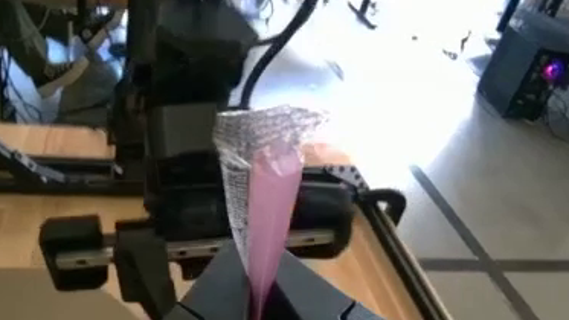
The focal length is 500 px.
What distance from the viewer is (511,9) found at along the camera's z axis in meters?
4.549

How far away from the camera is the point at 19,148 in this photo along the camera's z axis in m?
0.740

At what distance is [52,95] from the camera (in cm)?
206.9

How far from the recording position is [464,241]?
2230 mm

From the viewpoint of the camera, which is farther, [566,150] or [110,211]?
[566,150]

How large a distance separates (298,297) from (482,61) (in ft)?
14.664

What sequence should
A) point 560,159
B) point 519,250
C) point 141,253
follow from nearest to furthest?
point 141,253 < point 519,250 < point 560,159

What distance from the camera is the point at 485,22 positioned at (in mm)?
4724

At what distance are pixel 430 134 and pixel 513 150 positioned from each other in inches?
19.56

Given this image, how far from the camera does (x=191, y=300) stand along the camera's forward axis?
0.242 ft

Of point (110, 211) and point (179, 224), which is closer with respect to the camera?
point (179, 224)

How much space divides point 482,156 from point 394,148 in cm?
52.6

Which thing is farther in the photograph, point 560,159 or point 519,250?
point 560,159

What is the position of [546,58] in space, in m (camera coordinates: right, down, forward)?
(1.583, -0.615, 3.299)

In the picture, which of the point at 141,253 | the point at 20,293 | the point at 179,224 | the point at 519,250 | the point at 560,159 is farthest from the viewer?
the point at 560,159

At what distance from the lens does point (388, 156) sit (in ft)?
8.870

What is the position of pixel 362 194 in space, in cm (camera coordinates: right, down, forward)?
(12.0, 5.5, 81.6)

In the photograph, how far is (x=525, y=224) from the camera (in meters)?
2.449

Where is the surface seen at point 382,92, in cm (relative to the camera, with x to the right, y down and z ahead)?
(62.4, -44.3, 340.4)

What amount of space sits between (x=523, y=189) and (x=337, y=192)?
269.2 centimetres

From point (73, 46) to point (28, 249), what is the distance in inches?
74.95

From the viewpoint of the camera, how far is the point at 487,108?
3.519m

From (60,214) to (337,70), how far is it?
120.59 inches
